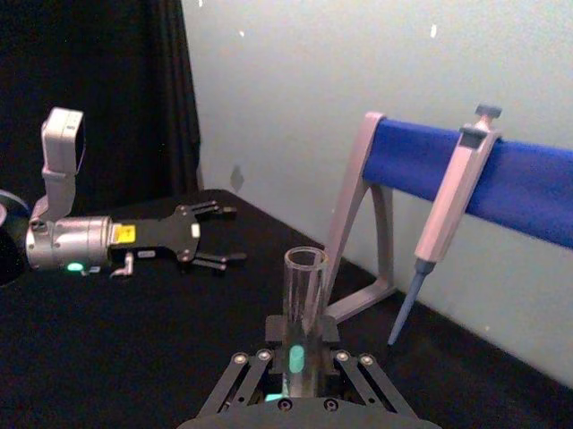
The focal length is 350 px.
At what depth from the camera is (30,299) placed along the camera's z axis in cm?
48.8

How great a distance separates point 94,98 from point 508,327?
3.122ft

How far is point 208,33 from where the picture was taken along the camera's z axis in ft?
2.72

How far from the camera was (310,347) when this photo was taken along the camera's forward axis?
13.7 cm

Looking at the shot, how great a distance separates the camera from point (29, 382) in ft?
1.20

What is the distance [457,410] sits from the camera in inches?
14.08

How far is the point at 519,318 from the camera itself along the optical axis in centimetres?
42.0

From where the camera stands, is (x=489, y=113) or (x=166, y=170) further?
(x=166, y=170)

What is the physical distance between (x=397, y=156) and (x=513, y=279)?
0.694ft

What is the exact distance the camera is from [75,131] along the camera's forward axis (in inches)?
11.17

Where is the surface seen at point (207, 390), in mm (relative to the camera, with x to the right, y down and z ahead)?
(-81, 184, 366)

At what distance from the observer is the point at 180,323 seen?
0.46m

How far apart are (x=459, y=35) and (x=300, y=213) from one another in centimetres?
41.4

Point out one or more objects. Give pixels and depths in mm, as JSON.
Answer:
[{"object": "black curtain", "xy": [99, 99], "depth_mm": 860}]

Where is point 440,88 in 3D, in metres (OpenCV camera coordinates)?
(0.192, -0.156, 0.432)

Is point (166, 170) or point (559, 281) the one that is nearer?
point (559, 281)

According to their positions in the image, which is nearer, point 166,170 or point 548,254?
point 548,254

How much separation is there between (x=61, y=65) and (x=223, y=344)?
0.76m
